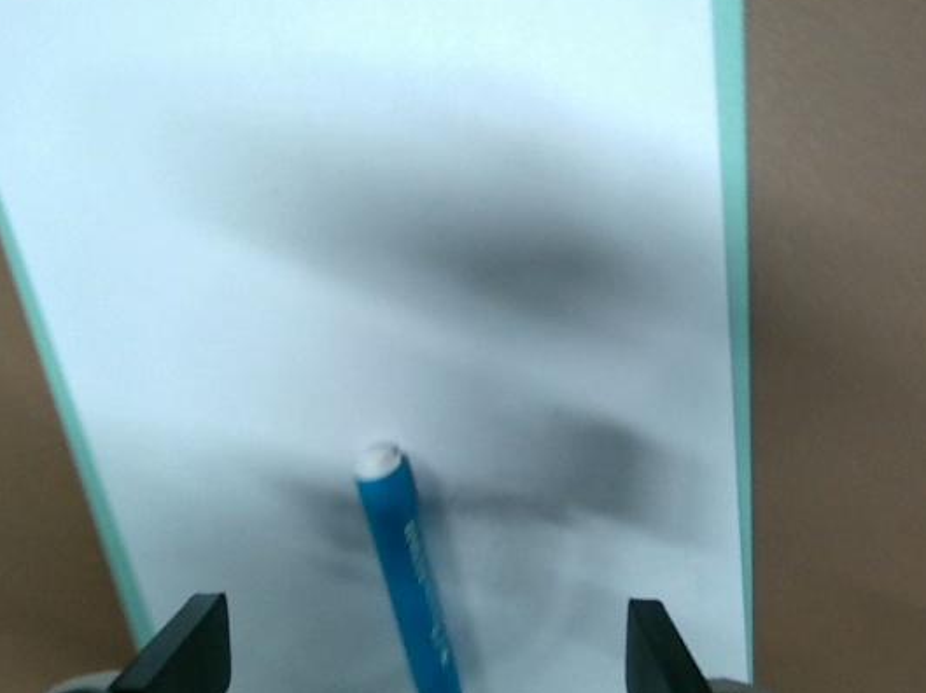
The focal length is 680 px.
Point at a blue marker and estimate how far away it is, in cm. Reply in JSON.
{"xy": [387, 489], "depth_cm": 20.9}
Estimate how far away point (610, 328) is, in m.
0.199
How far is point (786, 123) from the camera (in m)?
0.180
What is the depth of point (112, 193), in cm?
20.2
